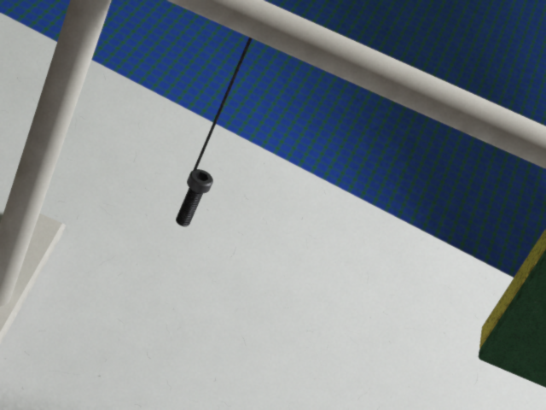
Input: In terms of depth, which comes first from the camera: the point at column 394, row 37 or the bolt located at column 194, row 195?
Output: The bolt located at column 194, row 195
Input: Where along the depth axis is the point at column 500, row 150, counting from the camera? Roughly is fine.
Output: Approx. 103 in
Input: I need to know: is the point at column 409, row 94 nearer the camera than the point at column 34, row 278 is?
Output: Yes
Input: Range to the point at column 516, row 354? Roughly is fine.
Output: Approx. 26 in
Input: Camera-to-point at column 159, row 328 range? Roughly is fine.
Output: Approx. 31 in
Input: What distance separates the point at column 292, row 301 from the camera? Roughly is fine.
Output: Approx. 34 in
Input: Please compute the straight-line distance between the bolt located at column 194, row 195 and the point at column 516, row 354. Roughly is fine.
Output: Approx. 7 in
